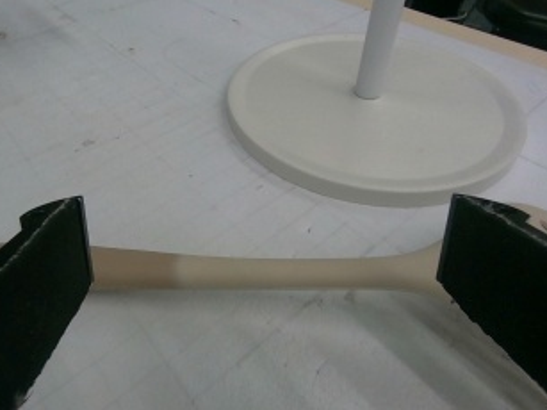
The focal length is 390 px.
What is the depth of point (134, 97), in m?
0.310
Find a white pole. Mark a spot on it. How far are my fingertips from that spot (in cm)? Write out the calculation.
Where the fingertips would meet: pixel (252, 225), depth ≈ 11.2 cm
White pole: pixel (387, 13), depth ≈ 24.1 cm
Ahead = object depth − fingertip depth = 24.1 − 11.2 = 12.9 cm
Right of the fingertips ≈ 9.5 cm
Down from the fingertips ≈ -12.3 cm
Straight-line distance = √(ahead² + right² + down²) = √(12.9² + 9.5² + (-12.3)²) = 20.2 cm
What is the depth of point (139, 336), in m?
0.167
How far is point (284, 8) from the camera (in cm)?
43.3
